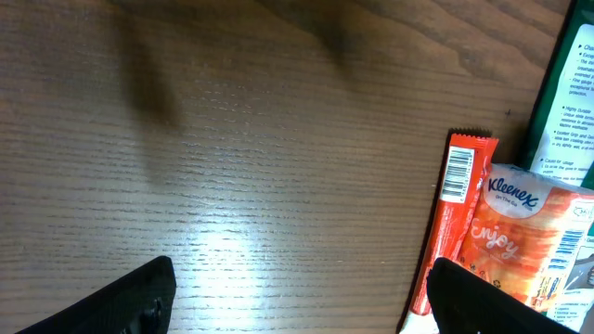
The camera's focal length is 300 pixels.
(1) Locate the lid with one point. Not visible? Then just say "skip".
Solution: skip
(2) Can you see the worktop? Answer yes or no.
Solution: yes
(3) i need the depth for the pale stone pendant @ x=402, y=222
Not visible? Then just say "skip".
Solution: skip
